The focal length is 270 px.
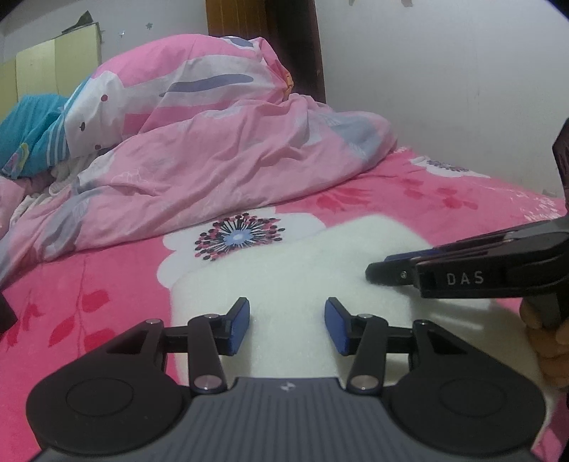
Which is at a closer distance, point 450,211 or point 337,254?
point 337,254

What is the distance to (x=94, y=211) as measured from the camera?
373 mm

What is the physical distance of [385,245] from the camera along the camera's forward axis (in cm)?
19.7

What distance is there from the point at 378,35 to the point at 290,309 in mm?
1730

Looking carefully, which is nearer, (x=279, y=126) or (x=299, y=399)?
(x=299, y=399)

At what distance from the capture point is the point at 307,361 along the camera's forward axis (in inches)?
4.94

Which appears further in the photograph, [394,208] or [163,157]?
[163,157]

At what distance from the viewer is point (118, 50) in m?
1.400

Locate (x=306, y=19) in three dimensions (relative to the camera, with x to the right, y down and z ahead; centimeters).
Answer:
(14.8, -176.8, 151.0)

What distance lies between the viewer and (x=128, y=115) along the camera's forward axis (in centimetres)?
51.3

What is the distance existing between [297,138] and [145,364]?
497 mm

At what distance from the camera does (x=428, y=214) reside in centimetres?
36.0

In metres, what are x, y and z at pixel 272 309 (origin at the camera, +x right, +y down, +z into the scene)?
(-0.010, 0.039, 0.159)

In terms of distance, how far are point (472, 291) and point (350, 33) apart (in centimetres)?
189.0

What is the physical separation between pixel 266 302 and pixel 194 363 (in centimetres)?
10.0

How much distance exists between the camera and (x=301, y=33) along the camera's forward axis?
164.3 cm

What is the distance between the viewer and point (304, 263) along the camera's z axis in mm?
196

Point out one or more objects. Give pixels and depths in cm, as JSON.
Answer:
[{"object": "white fluffy garment", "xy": [295, 263], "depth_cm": 19.8}, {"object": "pink floral bedsheet", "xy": [89, 284], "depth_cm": 28.9}, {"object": "heaped pink duvet", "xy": [221, 142], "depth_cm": 47.0}]
